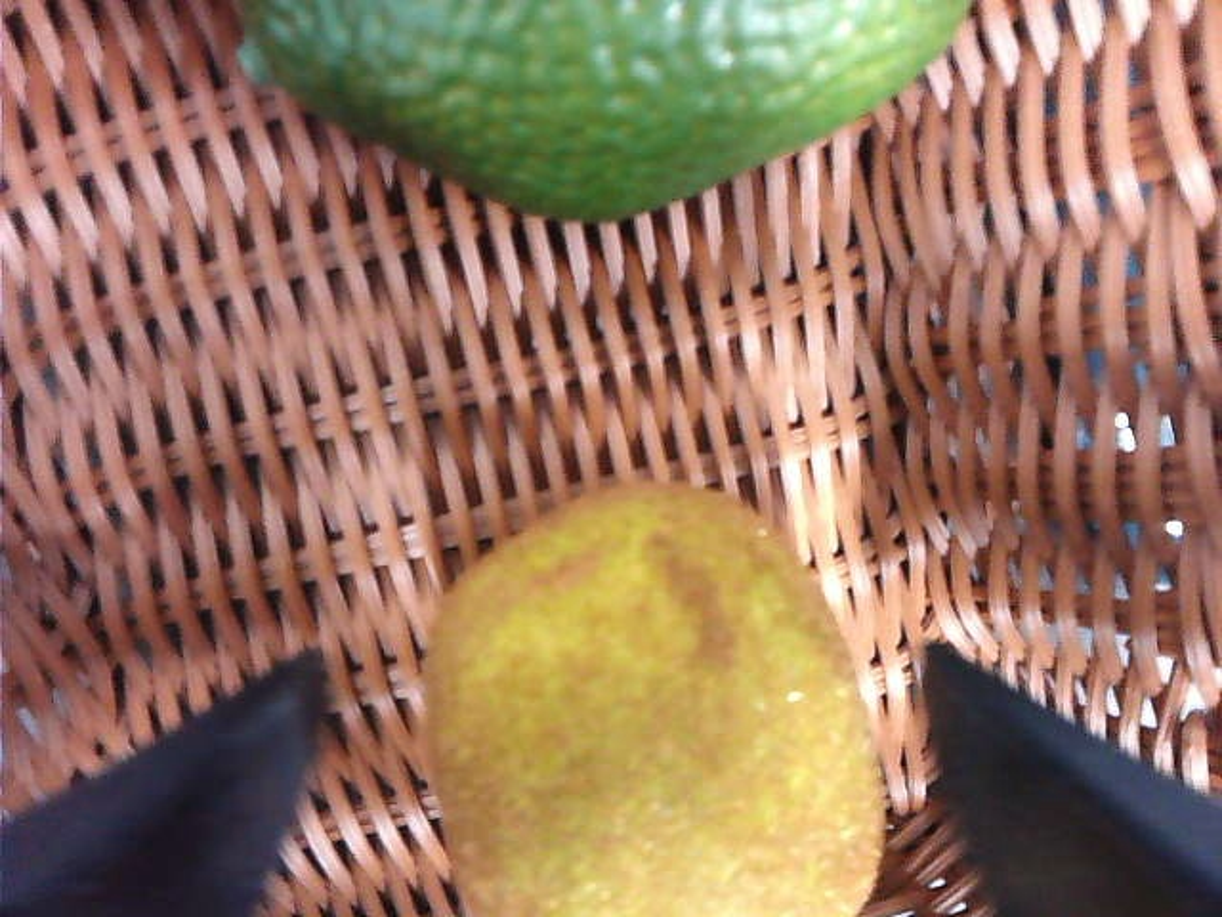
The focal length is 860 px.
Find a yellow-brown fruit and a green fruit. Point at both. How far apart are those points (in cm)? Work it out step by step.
Yellow-brown fruit: at (650, 711), depth ≈ 9.4 cm
Green fruit: at (602, 86), depth ≈ 8.5 cm
Difference in the image plane ≈ 6.4 cm
Depth difference = 9.4 − 8.5 = 0.9 cm
Distance = √(difference in the image plane² + depth difference²) = √(6.4² + 0.9²) = 6.5 cm
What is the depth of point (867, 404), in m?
0.140
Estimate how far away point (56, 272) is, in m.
0.123
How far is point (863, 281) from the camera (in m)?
0.136
